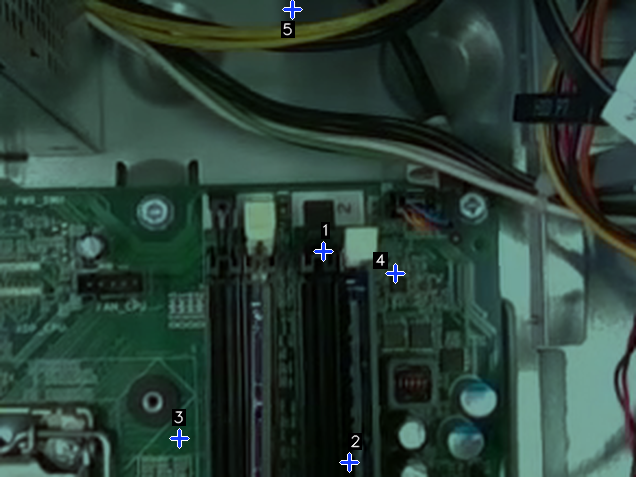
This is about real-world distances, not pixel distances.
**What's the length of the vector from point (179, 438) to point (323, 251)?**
I'd say 2.1 inches.

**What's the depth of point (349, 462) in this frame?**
Maybe 7.4 inches.

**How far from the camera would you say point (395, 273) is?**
7.9 inches.

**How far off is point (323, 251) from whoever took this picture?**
Point (323, 251) sits about 7.3 inches away.

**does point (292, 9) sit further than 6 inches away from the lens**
Yes

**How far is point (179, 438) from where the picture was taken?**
7.7 inches.

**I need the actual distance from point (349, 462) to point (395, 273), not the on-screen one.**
I'd say 1.7 inches.

